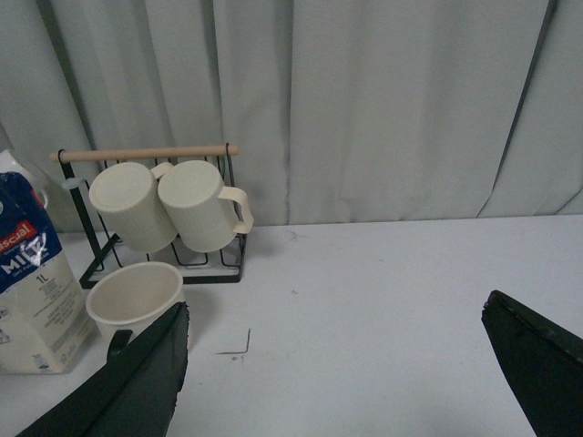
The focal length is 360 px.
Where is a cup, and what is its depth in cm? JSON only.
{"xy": [132, 297], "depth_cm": 41.8}
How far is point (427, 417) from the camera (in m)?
0.336
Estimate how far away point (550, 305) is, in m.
0.458
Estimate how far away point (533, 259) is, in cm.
54.1
